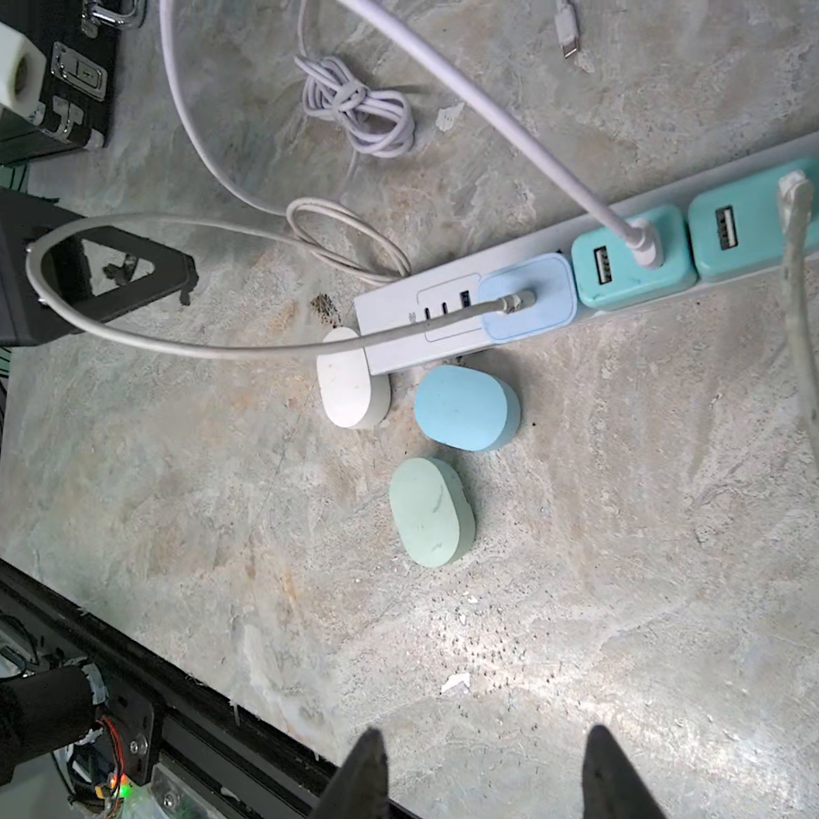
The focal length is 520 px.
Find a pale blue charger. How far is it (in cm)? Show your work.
Location: (467, 407)
Endpoints: (416, 396), (519, 422)
Size in the image = sqrt((519 - 416)^2 + (422 - 396)^2) = 106 px
Actual size ≈ 6.0 cm
Distance = focal length * actual size / size in the image = 520 * 6.0 / 106 = 29.4 cm
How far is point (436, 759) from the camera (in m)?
0.312
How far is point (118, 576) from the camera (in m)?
0.478
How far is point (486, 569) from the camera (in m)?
0.299
